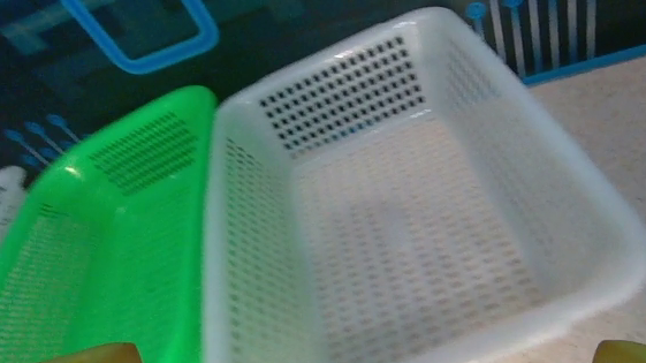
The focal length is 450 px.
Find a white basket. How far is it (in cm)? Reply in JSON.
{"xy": [409, 227], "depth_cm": 41.4}
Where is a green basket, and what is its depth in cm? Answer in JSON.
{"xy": [97, 265], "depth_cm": 53.1}
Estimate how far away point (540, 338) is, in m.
0.22
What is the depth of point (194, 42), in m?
0.48
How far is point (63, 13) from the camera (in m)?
0.46
